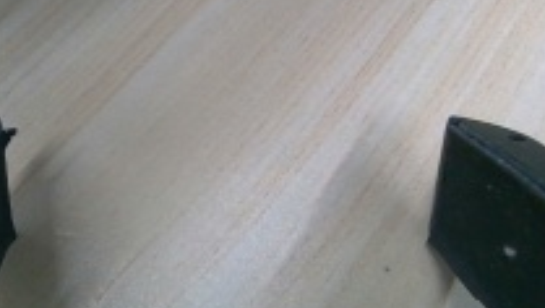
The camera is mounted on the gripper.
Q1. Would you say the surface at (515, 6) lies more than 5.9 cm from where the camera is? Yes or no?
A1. Yes

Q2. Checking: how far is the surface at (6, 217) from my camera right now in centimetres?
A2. Around 8.9 cm

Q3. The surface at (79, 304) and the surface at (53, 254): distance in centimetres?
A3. Around 1.0 cm

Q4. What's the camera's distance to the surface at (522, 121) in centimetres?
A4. Around 12.6 cm

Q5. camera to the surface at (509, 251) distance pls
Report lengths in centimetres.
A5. Around 8.0 cm

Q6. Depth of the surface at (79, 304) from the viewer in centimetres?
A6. Around 9.4 cm

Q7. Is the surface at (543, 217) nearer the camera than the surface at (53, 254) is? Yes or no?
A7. Yes

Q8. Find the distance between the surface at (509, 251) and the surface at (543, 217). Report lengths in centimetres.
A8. Around 0.9 cm

